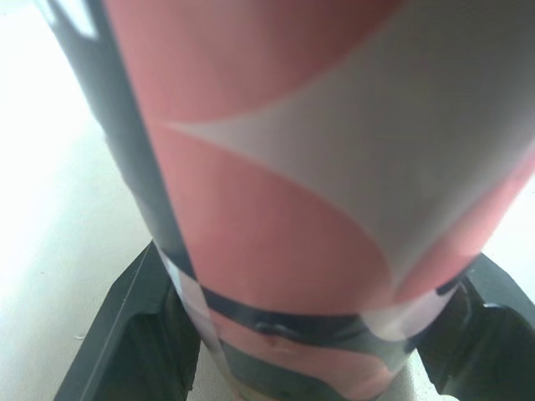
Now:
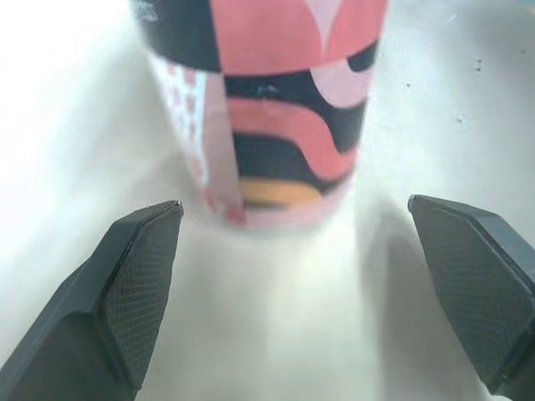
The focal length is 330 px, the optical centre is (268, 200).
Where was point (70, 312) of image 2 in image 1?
on the gripper
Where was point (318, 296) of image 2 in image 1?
out of view
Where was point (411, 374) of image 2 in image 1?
out of view
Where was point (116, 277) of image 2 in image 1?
on the gripper
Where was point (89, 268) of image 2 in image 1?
on the gripper
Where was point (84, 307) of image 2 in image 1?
on the gripper
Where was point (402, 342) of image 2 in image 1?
out of view
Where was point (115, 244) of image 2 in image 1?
on the gripper
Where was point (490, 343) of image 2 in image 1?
on the gripper
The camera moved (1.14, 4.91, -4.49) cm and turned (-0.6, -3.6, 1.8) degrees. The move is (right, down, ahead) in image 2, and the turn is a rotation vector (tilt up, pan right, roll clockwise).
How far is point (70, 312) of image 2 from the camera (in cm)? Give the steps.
Same point in image 1: it moves with the camera, so can't triangulate
Depth ≈ 5.4 cm
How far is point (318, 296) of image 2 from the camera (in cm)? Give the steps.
Same point in image 1: out of view, so can't triangulate
Depth ≈ 9.5 cm
